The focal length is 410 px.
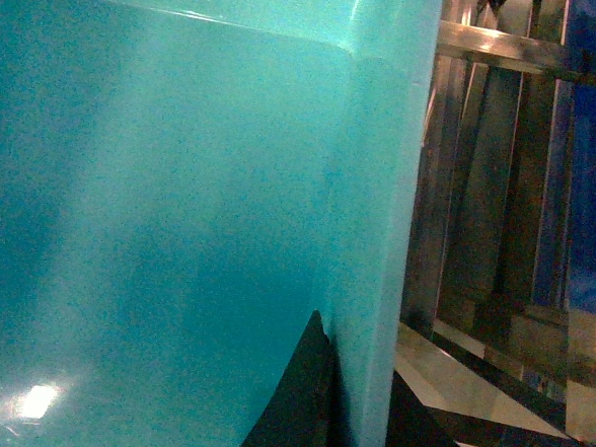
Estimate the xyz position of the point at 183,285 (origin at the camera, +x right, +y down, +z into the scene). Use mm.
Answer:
(-45, 24, 159)

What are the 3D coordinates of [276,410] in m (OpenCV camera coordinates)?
(-0.004, 0.031, 0.067)

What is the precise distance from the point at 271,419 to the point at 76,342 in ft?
0.394

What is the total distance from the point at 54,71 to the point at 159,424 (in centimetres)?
15.1

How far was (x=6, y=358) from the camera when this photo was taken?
0.496 ft

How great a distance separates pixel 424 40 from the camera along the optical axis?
71mm

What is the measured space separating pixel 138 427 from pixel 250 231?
0.083 meters

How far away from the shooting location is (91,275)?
0.160 meters

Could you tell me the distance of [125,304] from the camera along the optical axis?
158 mm

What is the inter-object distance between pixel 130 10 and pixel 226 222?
0.344 feet

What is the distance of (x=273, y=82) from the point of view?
172 mm

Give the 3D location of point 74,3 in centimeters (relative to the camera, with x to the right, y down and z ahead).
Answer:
(-9.8, -9.7, 17.8)

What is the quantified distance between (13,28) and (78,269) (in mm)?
109

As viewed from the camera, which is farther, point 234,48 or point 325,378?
point 234,48

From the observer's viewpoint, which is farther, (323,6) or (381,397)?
(323,6)

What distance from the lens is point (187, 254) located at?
16.1cm

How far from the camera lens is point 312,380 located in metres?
0.073

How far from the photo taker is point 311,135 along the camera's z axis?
0.168 m

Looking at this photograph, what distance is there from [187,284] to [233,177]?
47 millimetres

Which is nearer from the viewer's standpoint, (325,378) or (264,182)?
(325,378)

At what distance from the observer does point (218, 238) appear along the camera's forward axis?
0.532 feet
